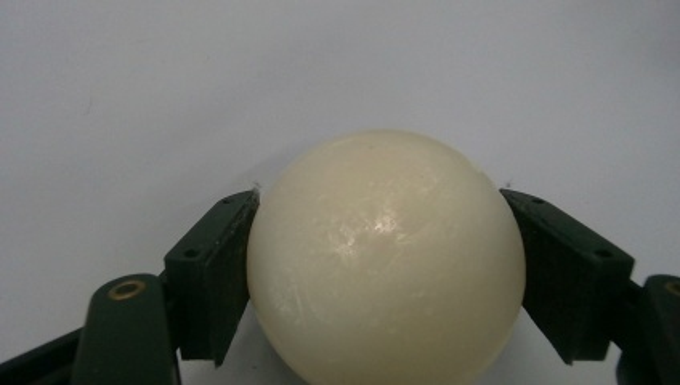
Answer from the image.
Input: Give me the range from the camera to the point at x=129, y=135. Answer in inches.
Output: ~5.0 inches.
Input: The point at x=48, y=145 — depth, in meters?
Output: ~0.124 meters.
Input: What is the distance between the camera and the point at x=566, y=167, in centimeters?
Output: ~12.4 centimeters.
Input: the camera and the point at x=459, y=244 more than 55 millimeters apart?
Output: Yes.
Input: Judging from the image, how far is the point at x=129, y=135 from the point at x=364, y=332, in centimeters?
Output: ~11.3 centimeters.
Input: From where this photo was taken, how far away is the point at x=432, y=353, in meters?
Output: ~0.066 meters.
